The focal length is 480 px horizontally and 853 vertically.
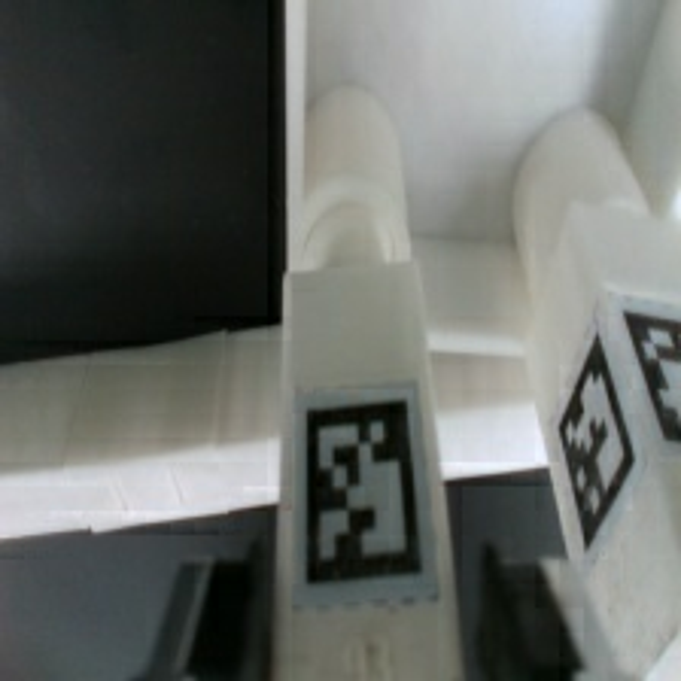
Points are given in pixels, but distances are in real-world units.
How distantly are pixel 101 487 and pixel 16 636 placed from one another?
16.2cm

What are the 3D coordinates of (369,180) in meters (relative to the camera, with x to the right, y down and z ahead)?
(0.006, -0.021, 0.119)

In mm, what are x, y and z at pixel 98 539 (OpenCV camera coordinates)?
(-118, 55, 231)

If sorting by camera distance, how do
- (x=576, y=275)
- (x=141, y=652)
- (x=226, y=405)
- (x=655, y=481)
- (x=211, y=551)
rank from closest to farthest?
(x=655, y=481), (x=576, y=275), (x=226, y=405), (x=211, y=551), (x=141, y=652)

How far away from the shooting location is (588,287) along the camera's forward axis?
11.5 centimetres

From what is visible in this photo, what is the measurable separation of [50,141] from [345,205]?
0.304 ft

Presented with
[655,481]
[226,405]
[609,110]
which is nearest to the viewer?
[655,481]

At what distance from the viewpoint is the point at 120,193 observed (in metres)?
0.152

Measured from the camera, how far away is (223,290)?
0.169m

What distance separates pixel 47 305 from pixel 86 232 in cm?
2.7

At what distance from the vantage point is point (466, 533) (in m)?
0.236

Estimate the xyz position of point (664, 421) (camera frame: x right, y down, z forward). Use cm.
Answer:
(6.4, 1.0, 9.6)

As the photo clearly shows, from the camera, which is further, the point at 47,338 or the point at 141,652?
the point at 141,652

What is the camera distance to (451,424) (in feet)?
0.511

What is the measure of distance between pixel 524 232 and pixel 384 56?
2.10 inches

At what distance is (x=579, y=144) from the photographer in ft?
0.462

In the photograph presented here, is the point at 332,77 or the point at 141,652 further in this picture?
the point at 141,652

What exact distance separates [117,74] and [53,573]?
0.172 m

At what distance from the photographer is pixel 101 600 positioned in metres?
0.253

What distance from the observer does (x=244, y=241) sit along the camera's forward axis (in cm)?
16.1

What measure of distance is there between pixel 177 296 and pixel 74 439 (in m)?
0.043

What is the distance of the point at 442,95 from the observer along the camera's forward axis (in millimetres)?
138

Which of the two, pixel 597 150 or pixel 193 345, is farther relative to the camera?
pixel 193 345
